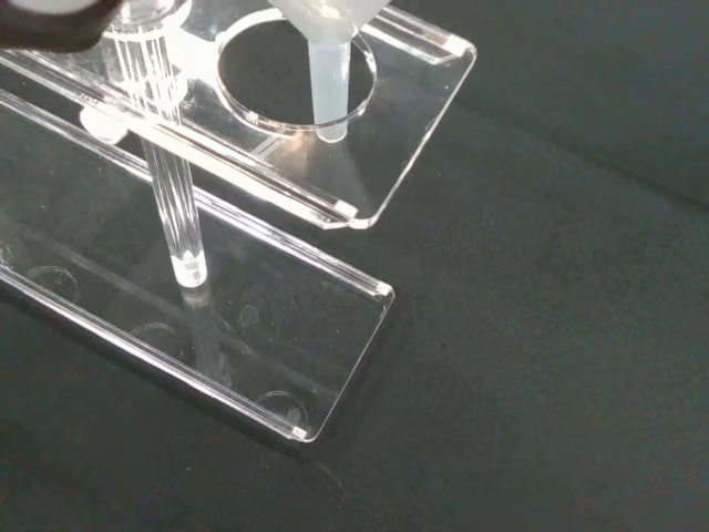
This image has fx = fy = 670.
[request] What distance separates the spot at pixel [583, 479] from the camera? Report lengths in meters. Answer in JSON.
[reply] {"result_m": 0.339}
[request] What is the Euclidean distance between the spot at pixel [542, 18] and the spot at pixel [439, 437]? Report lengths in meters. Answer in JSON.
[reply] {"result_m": 0.327}
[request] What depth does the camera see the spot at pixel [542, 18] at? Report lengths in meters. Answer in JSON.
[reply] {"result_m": 0.501}
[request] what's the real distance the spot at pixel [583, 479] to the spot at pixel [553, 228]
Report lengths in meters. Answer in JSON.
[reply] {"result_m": 0.148}
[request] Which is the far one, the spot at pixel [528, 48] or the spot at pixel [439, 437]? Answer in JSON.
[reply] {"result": "spot at pixel [528, 48]"}
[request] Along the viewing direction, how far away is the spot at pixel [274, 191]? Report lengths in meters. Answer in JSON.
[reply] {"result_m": 0.180}
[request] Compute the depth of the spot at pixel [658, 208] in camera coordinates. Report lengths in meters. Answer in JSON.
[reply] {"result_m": 0.428}
